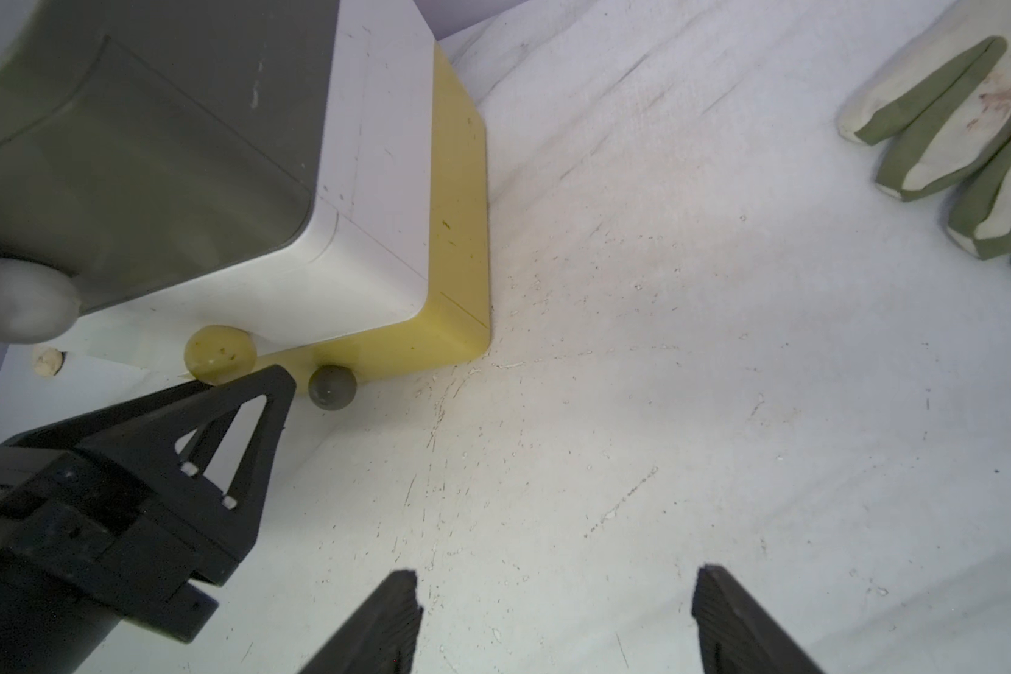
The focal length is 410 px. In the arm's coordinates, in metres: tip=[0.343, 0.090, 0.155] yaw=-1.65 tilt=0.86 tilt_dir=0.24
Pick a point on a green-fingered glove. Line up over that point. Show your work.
Green-fingered glove: pixel (1007, 100)
Spot straight below the gripper: (641, 547)
Error right in the picture: about 0.201 m
Error up in the picture: about 0.205 m
Picture right, in the arm's axes = (cos(yaw), sin(yaw)) = (cos(-1.65), sin(-1.65)) = (-0.079, -0.997)
Picture up, in the arm's axes = (-sin(yaw), cos(yaw)) = (0.997, -0.079)
Move = error right * picture right + error up * picture up = 0.201 * (-0.079, -0.997) + 0.205 * (0.997, -0.079) = (0.189, -0.217) m
New position = tip + move = (0.343, 0.090) + (0.189, -0.217) = (0.532, -0.127) m
Length of the move = sqrt(0.189^2 + (-0.217)^2) = 0.288 m
Lined up before the move (within 0.02 m)? 0.288 >= 0.02, so no
